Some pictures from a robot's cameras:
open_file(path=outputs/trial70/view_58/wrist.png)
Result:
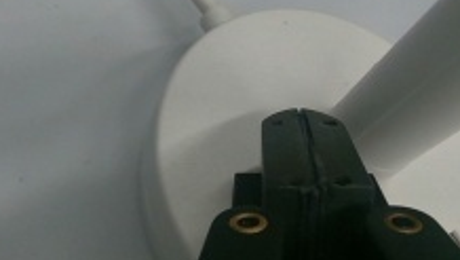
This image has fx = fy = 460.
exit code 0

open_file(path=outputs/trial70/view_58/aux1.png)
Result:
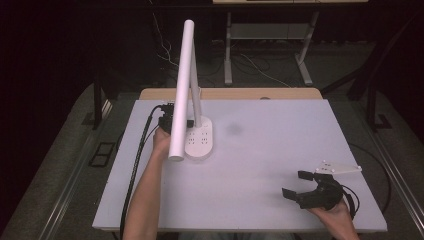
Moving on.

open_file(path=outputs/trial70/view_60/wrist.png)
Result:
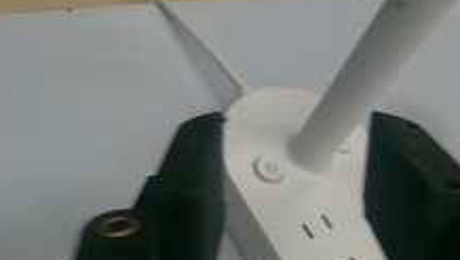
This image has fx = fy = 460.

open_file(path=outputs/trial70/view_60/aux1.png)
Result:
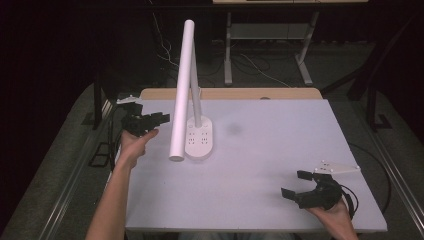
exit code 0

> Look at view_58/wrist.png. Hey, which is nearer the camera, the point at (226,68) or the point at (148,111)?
The point at (226,68), I think.
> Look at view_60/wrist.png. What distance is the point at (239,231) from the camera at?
It's 227 mm away.
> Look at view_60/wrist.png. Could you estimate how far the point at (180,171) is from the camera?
Its depth is about 80 mm.
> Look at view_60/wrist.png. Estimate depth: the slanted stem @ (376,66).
Looks like 186 mm.
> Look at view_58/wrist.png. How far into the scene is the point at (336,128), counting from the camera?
90 mm, roughly.
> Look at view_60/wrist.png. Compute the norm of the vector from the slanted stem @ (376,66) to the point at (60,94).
~173 mm
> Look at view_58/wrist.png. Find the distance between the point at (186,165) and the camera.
Maybe 108 mm.
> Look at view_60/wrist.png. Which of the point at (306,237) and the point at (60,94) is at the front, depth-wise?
That would be the point at (306,237).
